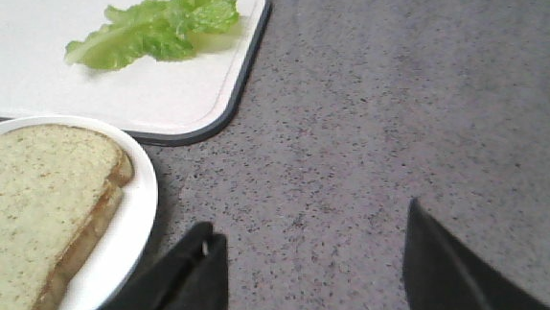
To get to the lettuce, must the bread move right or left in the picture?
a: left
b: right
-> b
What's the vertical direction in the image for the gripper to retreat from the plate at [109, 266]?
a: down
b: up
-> b
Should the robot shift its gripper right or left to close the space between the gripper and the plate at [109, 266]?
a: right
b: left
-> b
